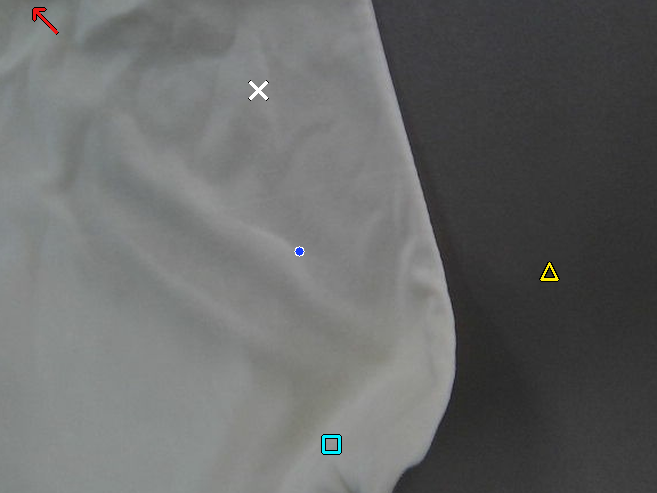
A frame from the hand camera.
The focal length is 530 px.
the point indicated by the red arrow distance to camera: 18.5 cm
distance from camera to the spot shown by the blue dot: 18.0 cm
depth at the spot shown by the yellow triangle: 17.4 cm
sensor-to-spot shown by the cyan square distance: 17.3 cm
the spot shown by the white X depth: 18.0 cm
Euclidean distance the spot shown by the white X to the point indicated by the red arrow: 8.6 cm
